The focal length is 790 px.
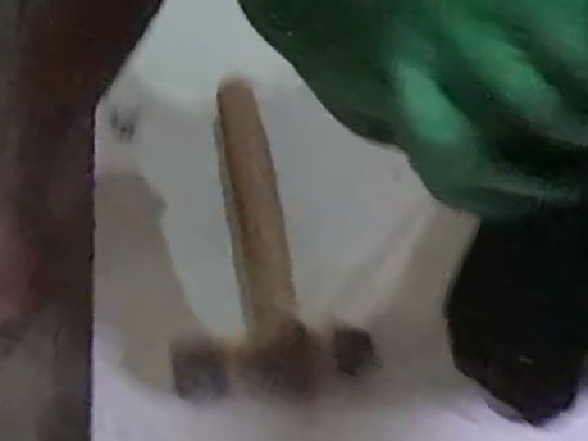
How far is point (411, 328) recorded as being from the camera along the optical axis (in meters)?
0.590

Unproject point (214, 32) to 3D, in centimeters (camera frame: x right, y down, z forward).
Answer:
(-6.5, -15.5, 65.5)

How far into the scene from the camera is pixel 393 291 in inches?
23.25

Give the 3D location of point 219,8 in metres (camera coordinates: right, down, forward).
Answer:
(-0.062, -0.176, 0.659)

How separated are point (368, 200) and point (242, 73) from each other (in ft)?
0.510

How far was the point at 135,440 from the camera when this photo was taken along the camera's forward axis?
556mm

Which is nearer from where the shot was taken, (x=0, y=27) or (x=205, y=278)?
(x=0, y=27)

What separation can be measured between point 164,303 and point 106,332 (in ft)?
0.185

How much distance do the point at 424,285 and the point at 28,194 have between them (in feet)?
1.065

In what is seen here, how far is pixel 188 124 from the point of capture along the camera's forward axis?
65.8 cm

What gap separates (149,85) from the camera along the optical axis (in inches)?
24.77

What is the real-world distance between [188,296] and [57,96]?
7.37 inches

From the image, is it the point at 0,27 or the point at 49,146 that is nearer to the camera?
the point at 0,27

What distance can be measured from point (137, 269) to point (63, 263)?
0.371ft

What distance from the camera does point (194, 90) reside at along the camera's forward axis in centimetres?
65.6

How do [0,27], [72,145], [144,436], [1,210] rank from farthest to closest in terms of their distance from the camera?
[72,145]
[1,210]
[144,436]
[0,27]

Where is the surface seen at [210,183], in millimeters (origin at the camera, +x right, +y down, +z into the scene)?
(-70, -31, 671)

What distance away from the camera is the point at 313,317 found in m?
0.567

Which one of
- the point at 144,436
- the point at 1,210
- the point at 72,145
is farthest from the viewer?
the point at 72,145

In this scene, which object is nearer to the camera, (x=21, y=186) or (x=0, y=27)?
(x=0, y=27)

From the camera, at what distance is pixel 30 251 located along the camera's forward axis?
0.669 metres

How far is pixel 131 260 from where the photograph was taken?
25.00 inches

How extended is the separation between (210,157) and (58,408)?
24.7 cm
